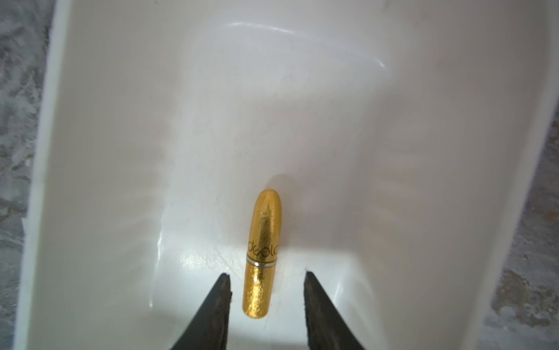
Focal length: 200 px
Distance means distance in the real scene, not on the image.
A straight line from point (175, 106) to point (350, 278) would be 0.163 meters long.
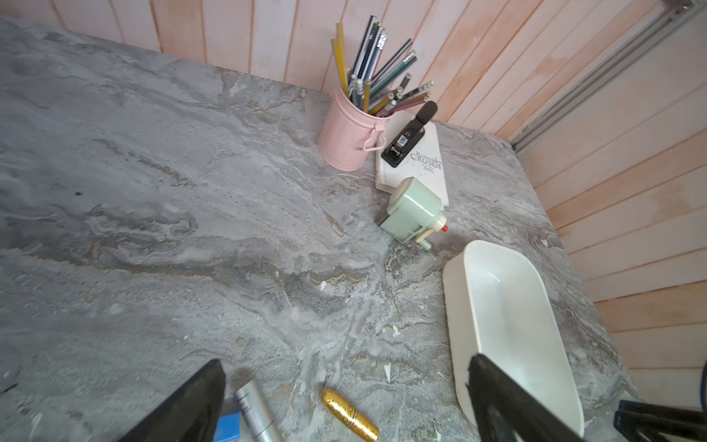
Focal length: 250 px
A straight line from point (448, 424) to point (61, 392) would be 0.395 meters long.
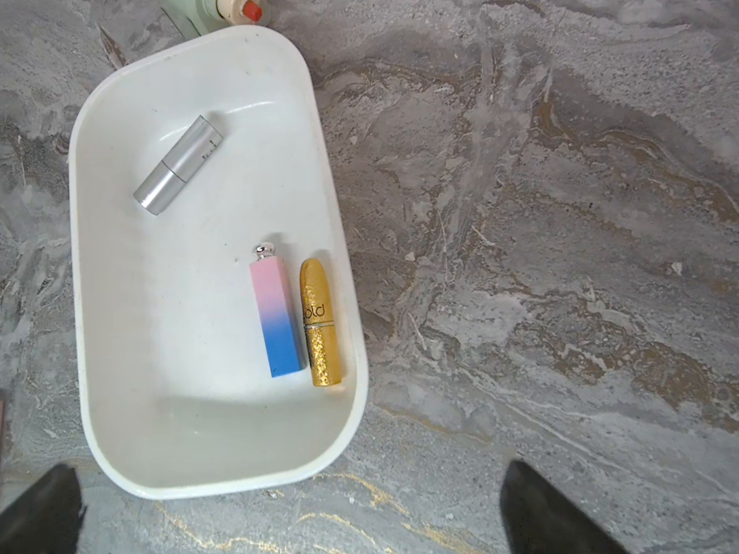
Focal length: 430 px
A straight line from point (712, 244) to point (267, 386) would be 0.271 meters long.
